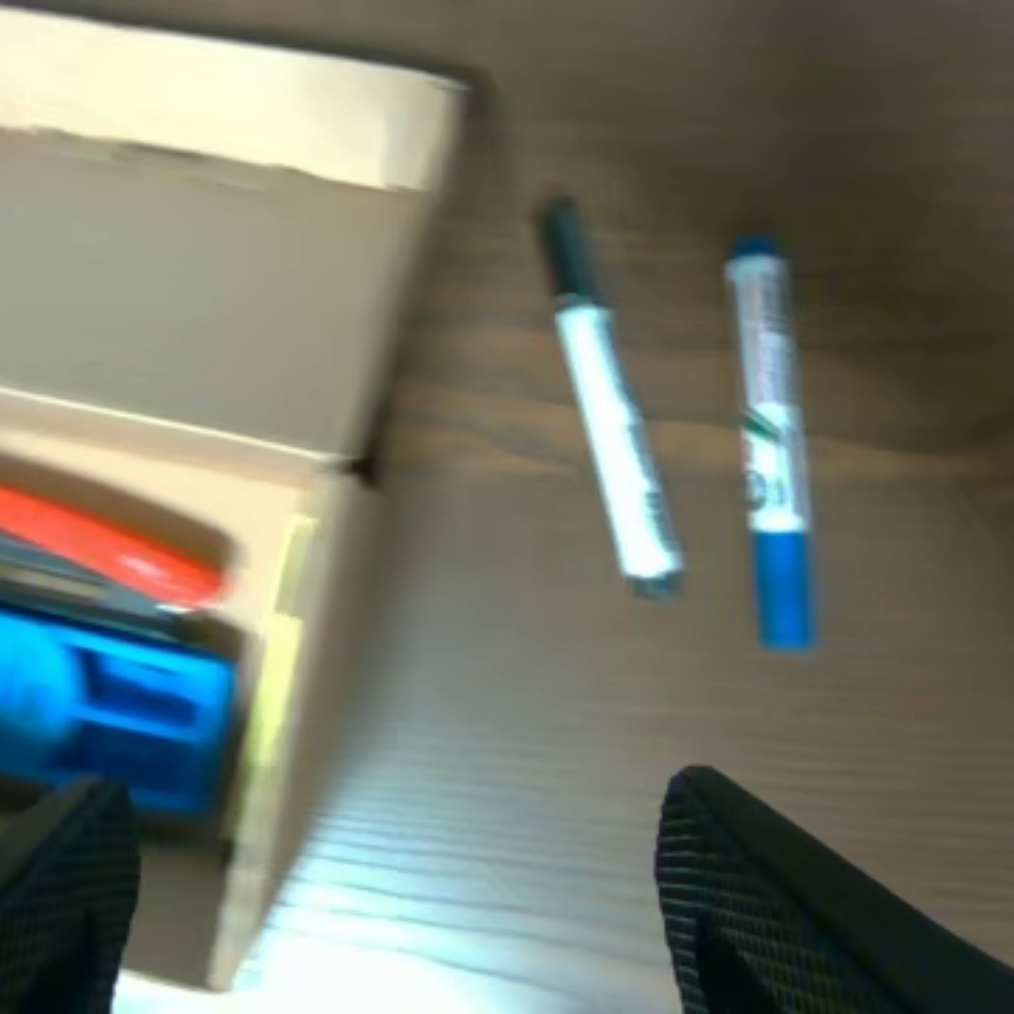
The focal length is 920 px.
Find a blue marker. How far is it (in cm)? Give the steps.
Pixel: (756, 268)
Edges: (755, 240), (791, 649)
Size in pixels = sqrt((791 - 755)^2 + (649 - 240)^2) = 411 px
Physical size ≈ 13.8 cm
Distance from the camera = focal length * physical size / size in pixels = 920 * 13.8 / 411 = 30.9 cm
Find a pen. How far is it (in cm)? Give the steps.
Pixel: (652, 561)
Edges: (554, 200), (660, 595)
Size in pixels = sqrt((660 - 554)^2 + (595 - 200)^2) = 409 px
Physical size ≈ 14.3 cm
Distance from the camera = focal length * physical size / size in pixels = 920 * 14.3 / 409 = 32.2 cm
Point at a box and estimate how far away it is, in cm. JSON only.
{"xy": [12, 240], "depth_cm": 27.9}
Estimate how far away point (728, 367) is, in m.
0.320
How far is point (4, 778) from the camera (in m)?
0.319
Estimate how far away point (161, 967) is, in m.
0.224
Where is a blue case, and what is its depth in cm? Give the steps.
Pixel: (38, 699)
Edges: (4, 772), (41, 619)
Size in pixels = sqrt((41 - 4)^2 + (772 - 619)^2) = 157 px
Physical size ≈ 5.2 cm
Distance from the camera = focal length * physical size / size in pixels = 920 * 5.2 / 157 = 30.5 cm
